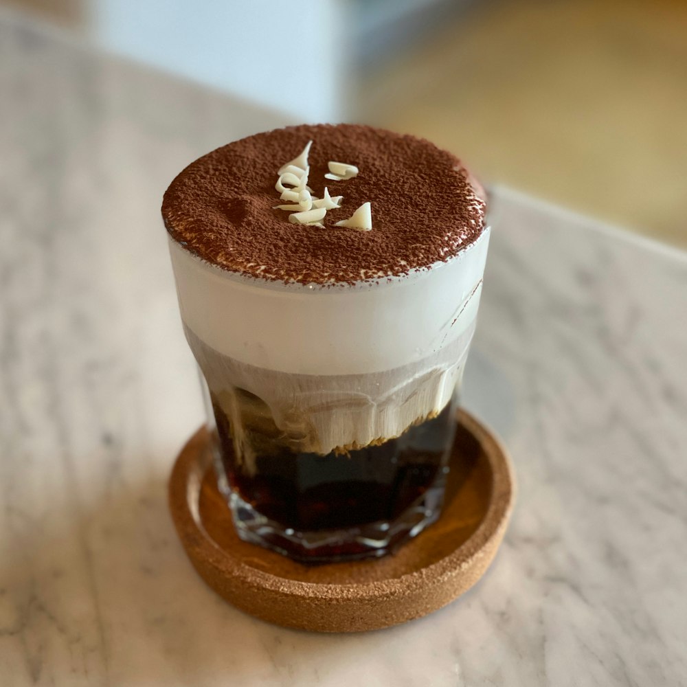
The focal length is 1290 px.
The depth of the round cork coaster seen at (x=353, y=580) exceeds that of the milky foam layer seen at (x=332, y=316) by 2.0 inches.
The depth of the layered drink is 13.1 inches.
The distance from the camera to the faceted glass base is 15.5 inches.
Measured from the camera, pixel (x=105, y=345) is 19.4 inches away.
